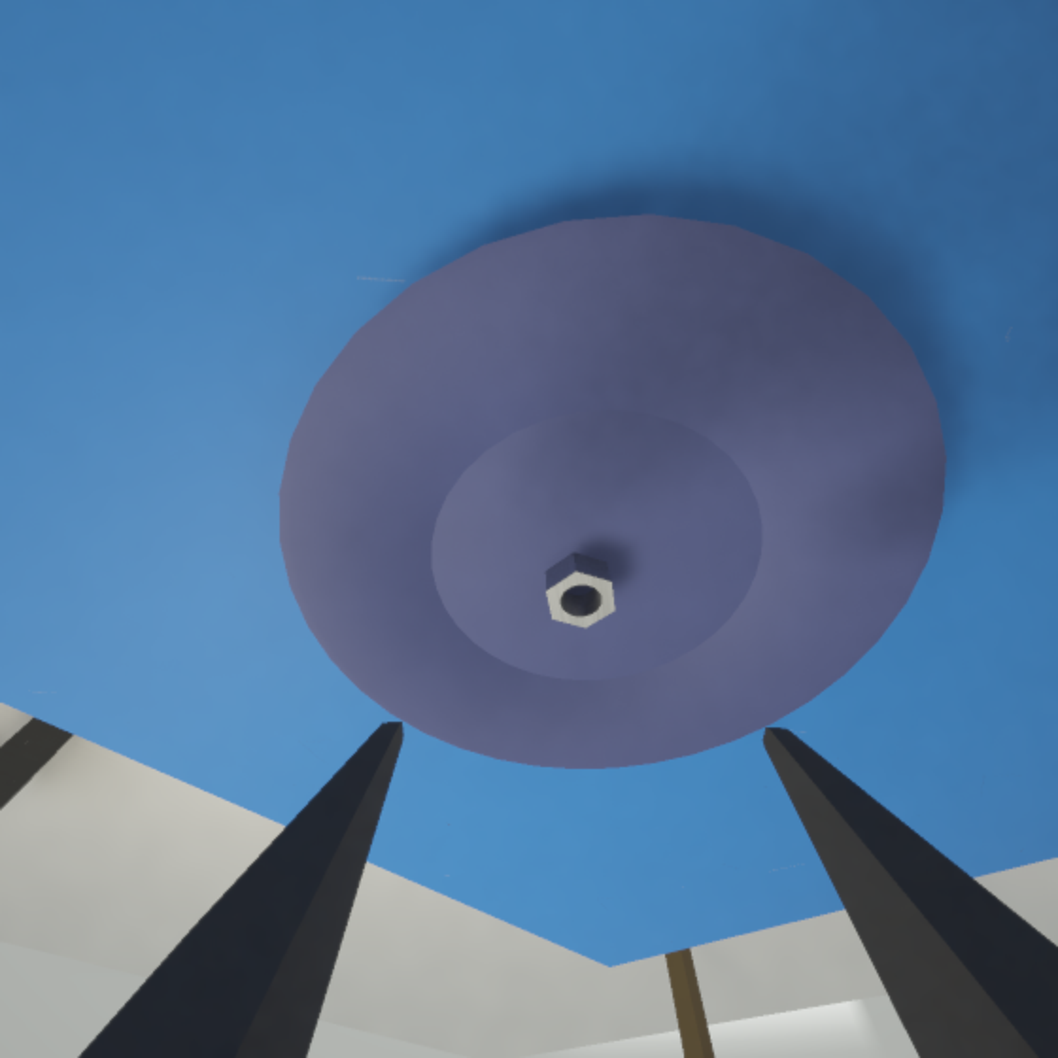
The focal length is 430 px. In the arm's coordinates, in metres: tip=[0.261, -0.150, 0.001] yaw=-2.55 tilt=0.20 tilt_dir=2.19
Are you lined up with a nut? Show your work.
Nut: pixel (579, 603)
Going straight down, the gripper lands at: (567, 582)
Error right in the picture ≈ 0.004 m
Error up in the picture ≈ -0.005 m
Picture right, in the arm's axes = (cos(yaw), sin(yaw)) = (cos(-2.55), sin(-2.55)) = (-0.830, -0.558)
Picture up, in the arm's axes = (-sin(yaw), cos(yaw)) = (0.558, -0.830)
Move = error right · picture right + error up · picture up = 0.004 · (-0.830, -0.558) + (-0.005) · (0.558, -0.830) = (-0.006, 0.002) m
Target = tip + move = (0.261, -0.150) + (-0.006, 0.002) = (0.255, -0.148) m
Length of the move = √((-0.006)² + 0.002²) = 0.006 m
Lined up (within 0.02 m)? 0.006 < 0.02, so yes
